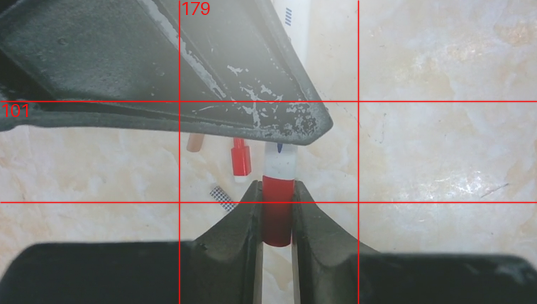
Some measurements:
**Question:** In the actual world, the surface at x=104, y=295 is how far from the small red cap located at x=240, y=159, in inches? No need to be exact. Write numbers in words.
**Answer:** nine inches

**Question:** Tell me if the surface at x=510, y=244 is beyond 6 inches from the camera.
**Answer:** yes

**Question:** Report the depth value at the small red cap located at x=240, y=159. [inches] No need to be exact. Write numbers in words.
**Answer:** ten inches

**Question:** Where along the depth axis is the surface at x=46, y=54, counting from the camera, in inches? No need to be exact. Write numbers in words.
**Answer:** three inches

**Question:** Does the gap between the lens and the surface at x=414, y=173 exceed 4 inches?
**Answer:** yes

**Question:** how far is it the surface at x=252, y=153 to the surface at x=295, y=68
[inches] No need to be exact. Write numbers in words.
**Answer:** seven inches

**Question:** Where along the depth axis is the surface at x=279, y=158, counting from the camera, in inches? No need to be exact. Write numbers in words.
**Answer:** five inches

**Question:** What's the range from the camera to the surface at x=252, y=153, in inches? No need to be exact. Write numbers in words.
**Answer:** ten inches

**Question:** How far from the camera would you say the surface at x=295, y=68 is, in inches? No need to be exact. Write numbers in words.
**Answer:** three inches

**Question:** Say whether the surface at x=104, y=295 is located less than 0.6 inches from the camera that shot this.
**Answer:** no

